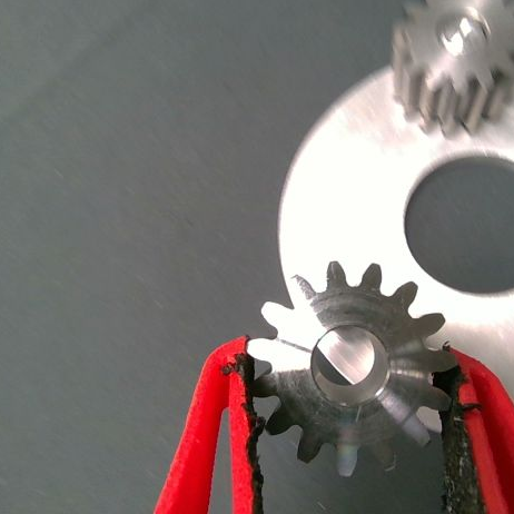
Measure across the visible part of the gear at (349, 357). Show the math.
Actual size ~ 3.4 cm
Edge pixels: (327, 277), (376, 455)
Size in the image = sqrt((376 - 327)**2 + (455 - 277)**2) = 185 px
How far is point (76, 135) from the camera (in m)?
0.185
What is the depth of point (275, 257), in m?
0.158
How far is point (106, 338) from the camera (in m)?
0.161
